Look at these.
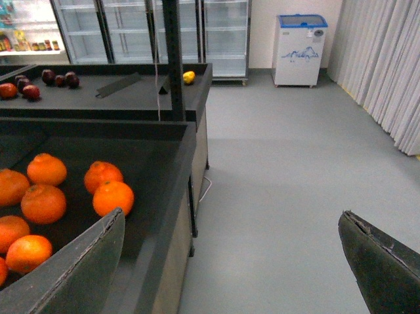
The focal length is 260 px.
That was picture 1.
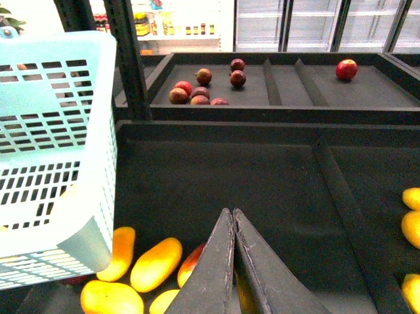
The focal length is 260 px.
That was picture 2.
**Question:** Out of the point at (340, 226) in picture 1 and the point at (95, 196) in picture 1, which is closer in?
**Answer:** the point at (340, 226) in picture 1

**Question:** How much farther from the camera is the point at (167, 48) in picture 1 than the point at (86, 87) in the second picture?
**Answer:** 50.5 cm

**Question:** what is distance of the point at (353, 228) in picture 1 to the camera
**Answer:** around 9.0 cm

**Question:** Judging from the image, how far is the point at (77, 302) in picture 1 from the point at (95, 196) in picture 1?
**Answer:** around 63.2 cm

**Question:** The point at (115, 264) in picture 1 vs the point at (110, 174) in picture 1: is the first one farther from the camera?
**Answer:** no

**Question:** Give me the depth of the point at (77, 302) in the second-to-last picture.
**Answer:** around 7.1 cm

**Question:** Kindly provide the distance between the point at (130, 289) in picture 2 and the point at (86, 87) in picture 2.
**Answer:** around 34.6 cm

